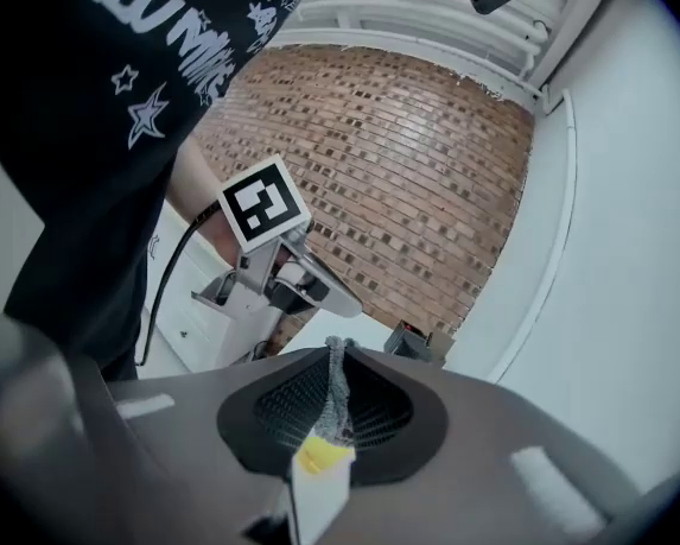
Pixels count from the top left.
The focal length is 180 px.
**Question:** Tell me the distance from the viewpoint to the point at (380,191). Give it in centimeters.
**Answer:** 82.4 cm from the camera.

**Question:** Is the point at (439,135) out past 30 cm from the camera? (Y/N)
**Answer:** Y

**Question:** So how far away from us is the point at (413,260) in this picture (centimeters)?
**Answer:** The camera is 81.8 cm from the point at (413,260).

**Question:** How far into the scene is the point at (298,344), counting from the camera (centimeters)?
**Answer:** Estimated at 40.8 cm.

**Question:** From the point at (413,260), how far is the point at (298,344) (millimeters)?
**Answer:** That's roughly 652 mm.

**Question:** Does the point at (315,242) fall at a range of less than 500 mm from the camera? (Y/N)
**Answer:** N

